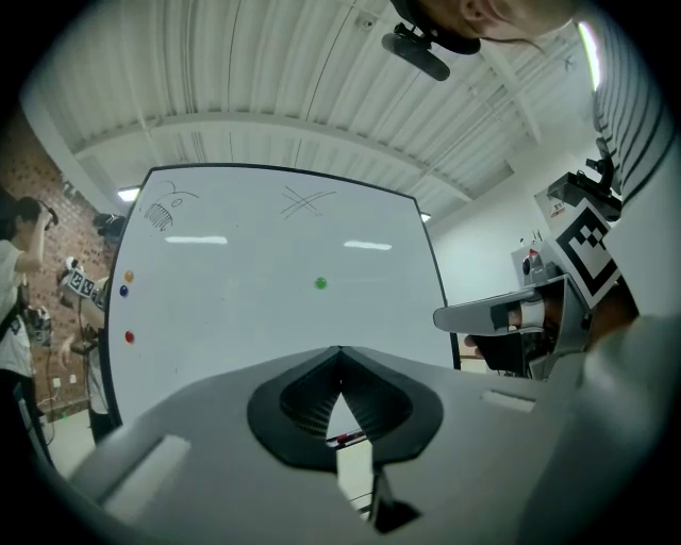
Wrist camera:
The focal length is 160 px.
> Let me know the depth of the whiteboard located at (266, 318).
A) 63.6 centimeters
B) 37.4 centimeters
B
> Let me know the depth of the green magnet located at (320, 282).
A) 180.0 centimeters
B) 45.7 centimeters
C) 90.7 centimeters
B
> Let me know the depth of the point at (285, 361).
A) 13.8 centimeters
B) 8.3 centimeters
B
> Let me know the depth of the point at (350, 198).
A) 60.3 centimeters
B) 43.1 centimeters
A
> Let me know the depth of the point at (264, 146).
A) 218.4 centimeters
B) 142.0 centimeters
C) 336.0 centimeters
B
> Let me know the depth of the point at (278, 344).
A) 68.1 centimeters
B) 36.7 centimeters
B
